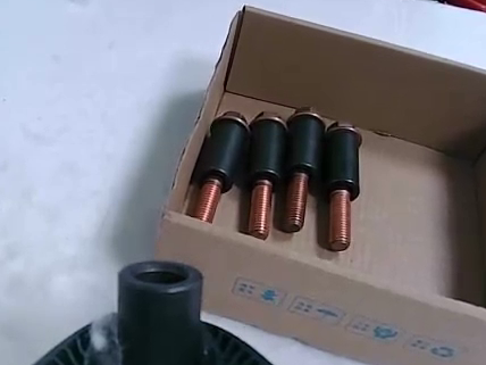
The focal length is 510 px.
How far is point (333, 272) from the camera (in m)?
0.165
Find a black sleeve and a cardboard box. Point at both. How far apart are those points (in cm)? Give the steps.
Black sleeve: at (158, 345), depth ~ 11.6 cm
Cardboard box: at (445, 339), depth ~ 17.4 cm
Offset across the image ~ 9.5 cm
Depth offset = 17.4 - 11.6 = 5.8 cm
Distance = sqrt(offset across the image**2 + depth offset**2) = sqrt(9.5**2 + 5.8**2) = 11.1 cm
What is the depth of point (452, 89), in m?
0.242
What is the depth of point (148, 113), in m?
0.266
